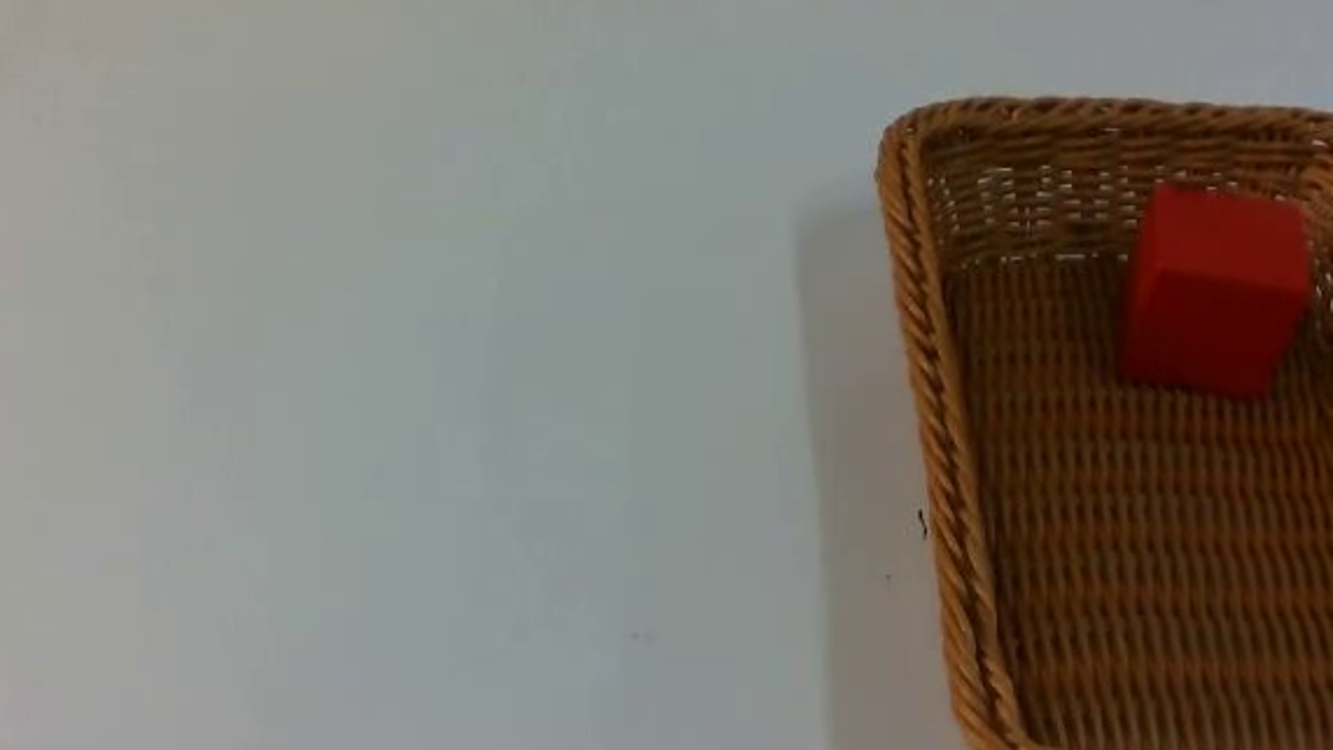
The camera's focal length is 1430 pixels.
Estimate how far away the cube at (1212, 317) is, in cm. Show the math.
True size ≈ 6.8 cm
Edges: (1200, 390), (1234, 192)
Apparent size = √((1234 − 1200)² + (390 − 192)²) = 201 px
Depth = focal length × true size / apparent size = 1430 × 6.8 / 201 = 48.4 cm
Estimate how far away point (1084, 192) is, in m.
0.55
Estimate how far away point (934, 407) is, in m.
0.44
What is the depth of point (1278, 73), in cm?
66.0
